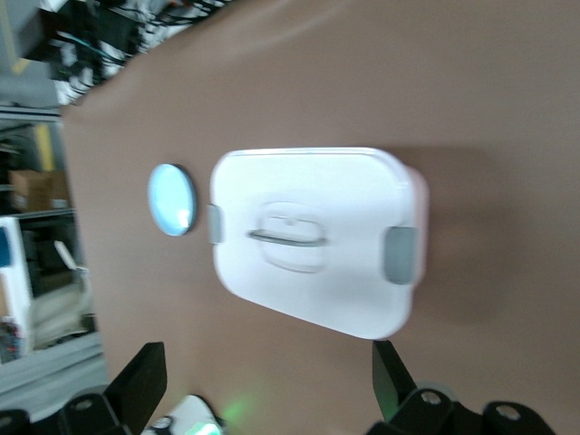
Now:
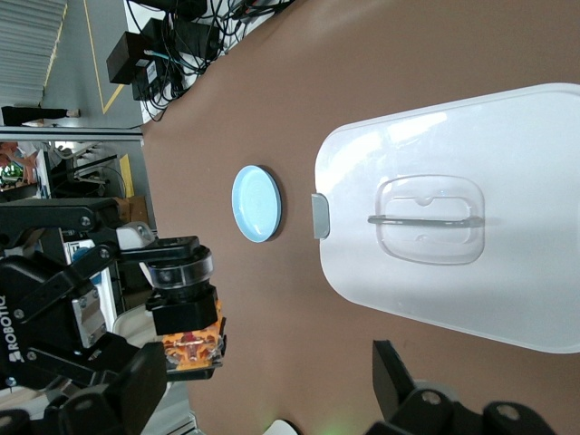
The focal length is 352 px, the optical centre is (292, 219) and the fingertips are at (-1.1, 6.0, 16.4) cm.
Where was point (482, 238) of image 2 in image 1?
[327, 255]
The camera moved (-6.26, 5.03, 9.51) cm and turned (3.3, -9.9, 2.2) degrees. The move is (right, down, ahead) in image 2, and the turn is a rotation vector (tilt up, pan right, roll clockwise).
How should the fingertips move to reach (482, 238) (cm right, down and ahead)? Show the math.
Same point in image 1: (327, 255)
Lens distortion: small
Corrected for the turn = (327, 255) rotated by (-3.3, 9.9, -2.2) degrees = (392, 275)
Disparity in x = 392 - 482 = -90 px
Pixels from centre = 392 - 292 = 100 px
Depth = (focal length * move right - pixels from centre * move ahead) / disparity = (352 * (-6.26) - 100 * 9.51) / (-90) = (-2203.52 - 951) / (-90) = -3154.52 / (-90) = 35.1 cm
Right of the camera: about 19.2 cm
Down from the camera: about 2.0 cm
From the fingertips = (right, down, depth) - fingertips = (19.2, 2.0, 35.1) - (-1.1, 6.0, 16.4) = (20.3, -4.0, 18.7) cm
Would closing now pinch that exact spot? no
